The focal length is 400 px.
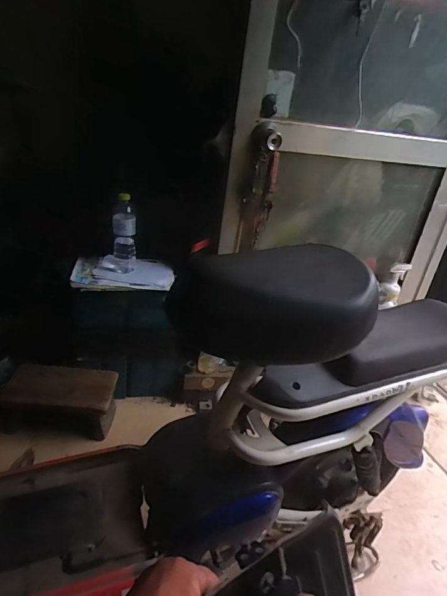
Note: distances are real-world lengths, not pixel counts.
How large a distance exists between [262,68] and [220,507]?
3.311 feet

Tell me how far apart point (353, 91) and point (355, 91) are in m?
0.010

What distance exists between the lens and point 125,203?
1.142 metres

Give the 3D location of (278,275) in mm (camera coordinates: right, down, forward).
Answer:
(73, -30, 527)

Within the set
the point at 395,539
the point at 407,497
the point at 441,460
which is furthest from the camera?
the point at 441,460

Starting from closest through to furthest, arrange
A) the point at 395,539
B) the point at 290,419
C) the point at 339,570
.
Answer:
the point at 339,570 < the point at 290,419 < the point at 395,539

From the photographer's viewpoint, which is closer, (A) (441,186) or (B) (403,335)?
(B) (403,335)

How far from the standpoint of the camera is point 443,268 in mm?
1463

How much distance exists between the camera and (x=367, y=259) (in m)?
1.362

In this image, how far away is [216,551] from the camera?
2.066 feet

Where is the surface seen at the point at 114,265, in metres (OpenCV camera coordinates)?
(-0.337, -0.100, 1.230)

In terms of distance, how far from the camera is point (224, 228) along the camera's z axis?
3.825ft

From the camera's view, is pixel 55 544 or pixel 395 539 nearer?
pixel 55 544

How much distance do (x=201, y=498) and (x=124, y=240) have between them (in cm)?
78.3

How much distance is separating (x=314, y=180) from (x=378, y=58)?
1.134 feet

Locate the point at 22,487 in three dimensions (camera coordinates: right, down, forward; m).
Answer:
(-0.352, 0.333, 0.697)

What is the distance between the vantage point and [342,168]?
1.184 m

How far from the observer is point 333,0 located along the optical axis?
950mm

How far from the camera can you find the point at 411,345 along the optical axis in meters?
0.671

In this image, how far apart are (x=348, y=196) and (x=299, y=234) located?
7.59 inches

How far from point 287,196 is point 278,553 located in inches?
36.71

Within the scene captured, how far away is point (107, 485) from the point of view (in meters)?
0.713

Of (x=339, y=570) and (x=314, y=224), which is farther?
(x=314, y=224)
